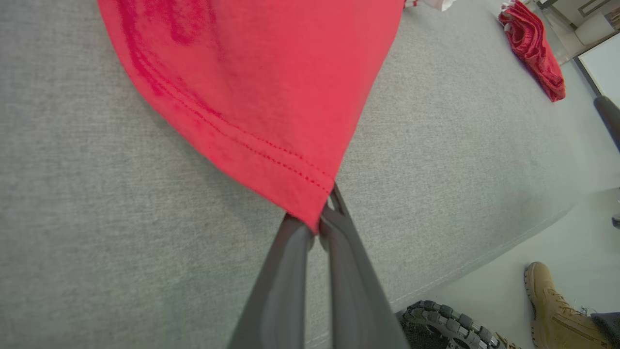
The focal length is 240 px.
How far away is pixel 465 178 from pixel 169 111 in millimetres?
248

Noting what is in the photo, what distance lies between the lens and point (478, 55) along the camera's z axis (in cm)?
31.5

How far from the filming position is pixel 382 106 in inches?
7.56

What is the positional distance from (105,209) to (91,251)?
18 mm

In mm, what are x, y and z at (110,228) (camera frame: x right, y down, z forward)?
(-89, 27, 102)

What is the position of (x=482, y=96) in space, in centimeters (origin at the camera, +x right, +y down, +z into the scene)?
(21.0, -8.6, 28.0)

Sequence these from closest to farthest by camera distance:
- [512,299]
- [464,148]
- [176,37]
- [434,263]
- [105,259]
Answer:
[105,259] → [176,37] → [434,263] → [464,148] → [512,299]

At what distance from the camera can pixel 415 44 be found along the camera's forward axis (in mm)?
245

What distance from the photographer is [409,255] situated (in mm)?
179

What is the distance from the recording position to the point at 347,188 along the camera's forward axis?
0.161 meters

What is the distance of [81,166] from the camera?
101 millimetres

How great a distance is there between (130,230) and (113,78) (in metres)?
0.076

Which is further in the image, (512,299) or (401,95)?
(512,299)

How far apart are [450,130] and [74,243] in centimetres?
28.0

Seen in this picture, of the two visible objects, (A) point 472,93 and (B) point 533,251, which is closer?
(A) point 472,93

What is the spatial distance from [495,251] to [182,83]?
31.4 centimetres

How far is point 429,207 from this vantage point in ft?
0.639

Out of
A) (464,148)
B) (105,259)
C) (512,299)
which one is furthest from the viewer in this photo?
(512,299)

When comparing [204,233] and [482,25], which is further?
[482,25]

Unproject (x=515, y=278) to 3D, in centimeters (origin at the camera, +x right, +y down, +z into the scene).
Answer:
(68.4, 37.5, 75.1)

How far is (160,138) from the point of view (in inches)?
4.64

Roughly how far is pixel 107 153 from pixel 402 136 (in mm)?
193

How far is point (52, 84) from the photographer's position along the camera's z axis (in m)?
0.103
